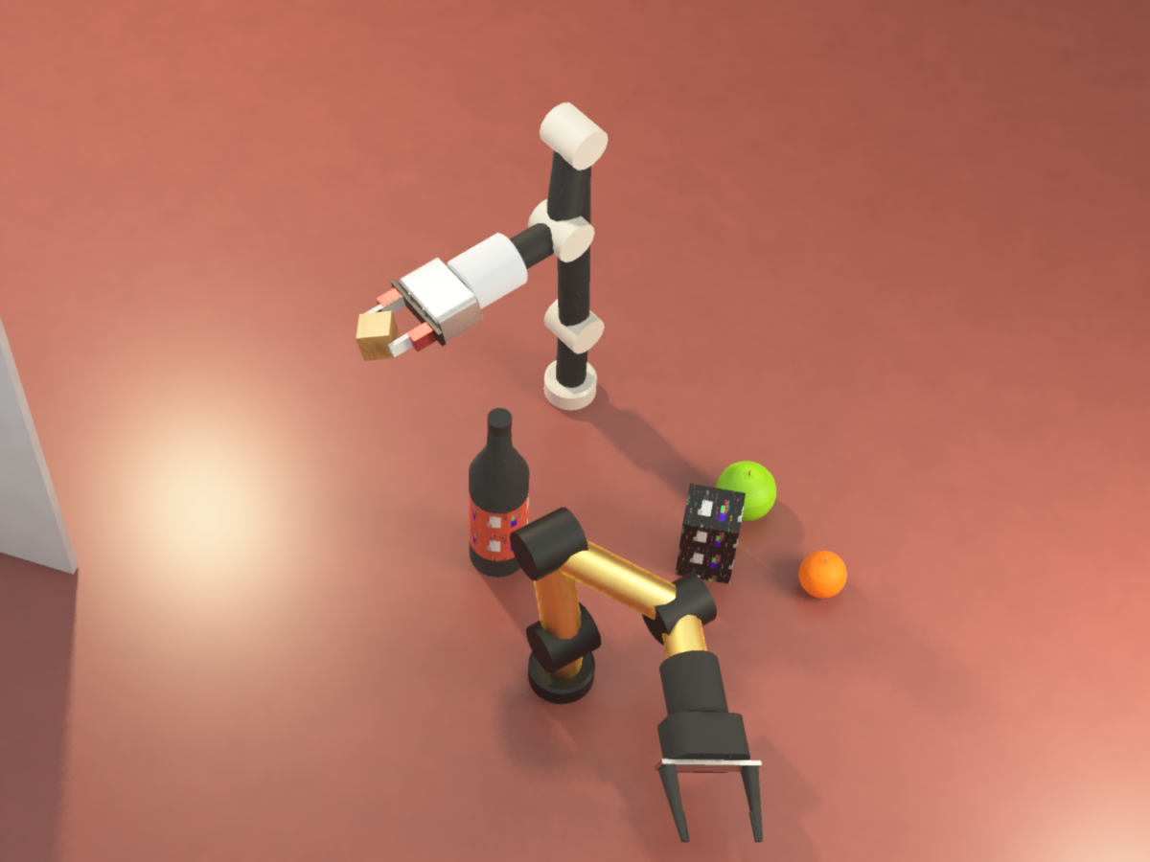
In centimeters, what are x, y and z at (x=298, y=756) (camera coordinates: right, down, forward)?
(-34.0, 40.0, 240.4)

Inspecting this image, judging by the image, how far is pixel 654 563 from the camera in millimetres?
2589

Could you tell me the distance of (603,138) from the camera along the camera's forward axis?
2.317 m

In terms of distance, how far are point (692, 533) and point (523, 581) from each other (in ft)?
0.778

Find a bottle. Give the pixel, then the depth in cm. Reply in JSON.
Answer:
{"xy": [496, 498], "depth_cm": 241.8}

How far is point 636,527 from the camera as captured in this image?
262.1cm

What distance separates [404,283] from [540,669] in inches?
20.18

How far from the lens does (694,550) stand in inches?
99.37

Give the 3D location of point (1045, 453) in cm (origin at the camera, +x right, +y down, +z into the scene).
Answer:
(65.3, 3.1, 272.0)

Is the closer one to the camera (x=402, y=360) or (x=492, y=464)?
(x=492, y=464)

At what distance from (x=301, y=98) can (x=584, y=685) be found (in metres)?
1.140

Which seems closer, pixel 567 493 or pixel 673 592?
pixel 673 592

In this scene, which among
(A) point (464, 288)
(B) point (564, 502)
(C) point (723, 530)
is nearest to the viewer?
(A) point (464, 288)

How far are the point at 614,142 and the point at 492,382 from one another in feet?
1.670

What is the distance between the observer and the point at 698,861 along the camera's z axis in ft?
7.685

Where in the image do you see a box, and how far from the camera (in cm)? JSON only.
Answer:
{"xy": [710, 533], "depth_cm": 248.5}

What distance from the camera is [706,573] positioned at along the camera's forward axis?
2562 millimetres

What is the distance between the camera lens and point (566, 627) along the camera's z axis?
2360 millimetres

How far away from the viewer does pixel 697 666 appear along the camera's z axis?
89.99 inches
